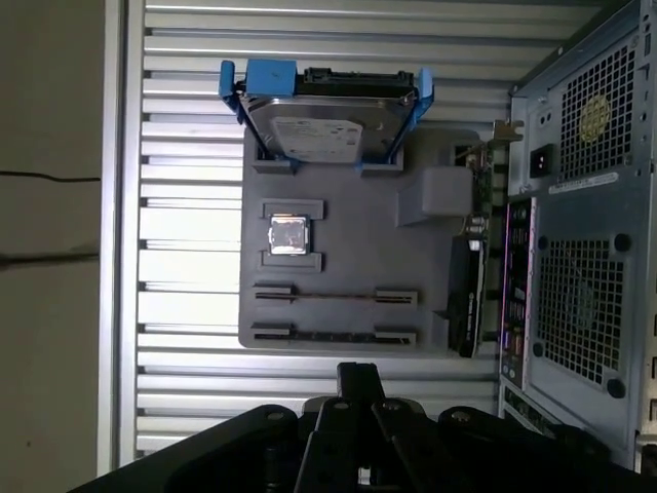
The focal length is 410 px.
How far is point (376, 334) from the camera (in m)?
0.365
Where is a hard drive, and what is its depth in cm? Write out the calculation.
Position in the image: (318, 115)
Edges: (231, 108), (418, 119)
Size in pixels = sqrt((418 - 231)^2 + (119 - 108)^2) = 187 px
Actual size ≈ 11.3 cm
Depth = focal length * actual size / size in pixels = 410 * 11.3 / 187 = 24.8 cm
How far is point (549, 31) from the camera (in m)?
0.375
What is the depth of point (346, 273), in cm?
37.0
